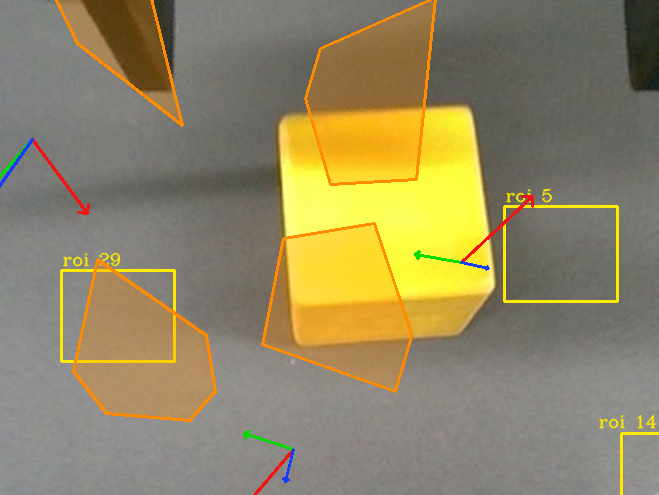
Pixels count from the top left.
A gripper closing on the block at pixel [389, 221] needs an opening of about 0.048 meters.
